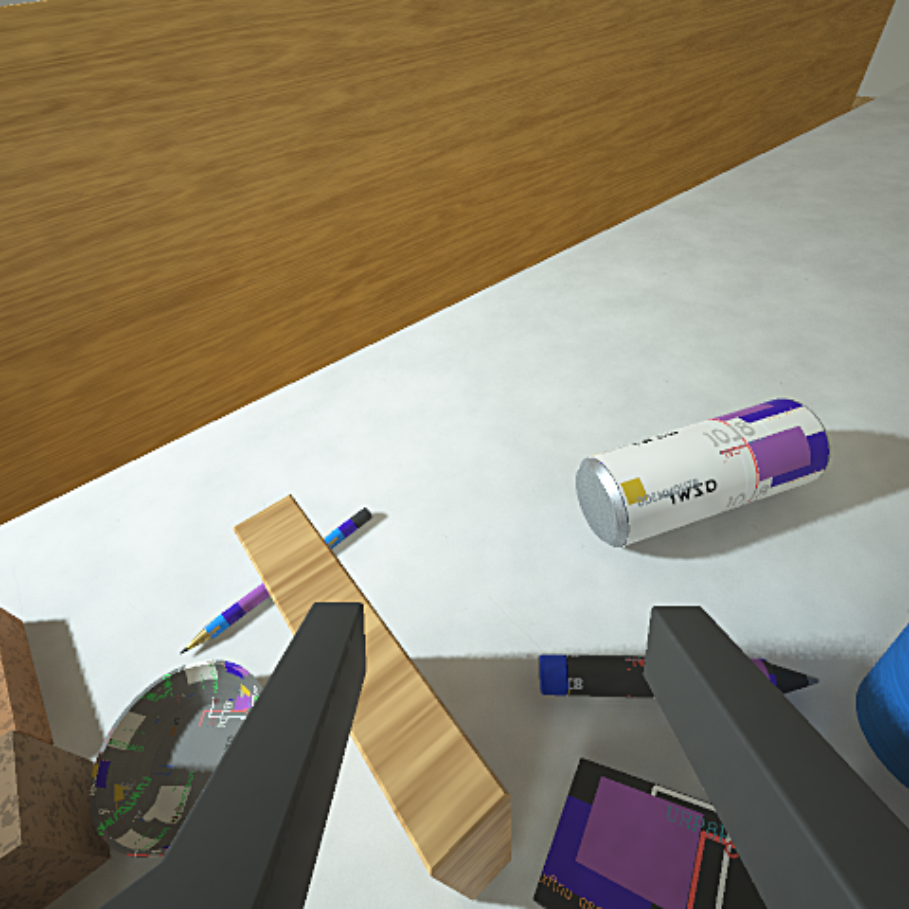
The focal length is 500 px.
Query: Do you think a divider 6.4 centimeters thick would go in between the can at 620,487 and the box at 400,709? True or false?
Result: true
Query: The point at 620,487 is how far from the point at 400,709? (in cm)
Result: 18.0 centimeters
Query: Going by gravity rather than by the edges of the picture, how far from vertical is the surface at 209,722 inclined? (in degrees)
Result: 90°
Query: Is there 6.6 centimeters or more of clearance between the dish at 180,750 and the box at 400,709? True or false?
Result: false
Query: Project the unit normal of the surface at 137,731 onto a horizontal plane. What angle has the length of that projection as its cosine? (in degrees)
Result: 37°
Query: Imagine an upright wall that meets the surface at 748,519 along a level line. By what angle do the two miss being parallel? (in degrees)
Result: 90°
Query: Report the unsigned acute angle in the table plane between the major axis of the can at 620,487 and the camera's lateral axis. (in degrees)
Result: 18°
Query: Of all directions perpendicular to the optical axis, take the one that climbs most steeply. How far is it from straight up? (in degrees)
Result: 46°
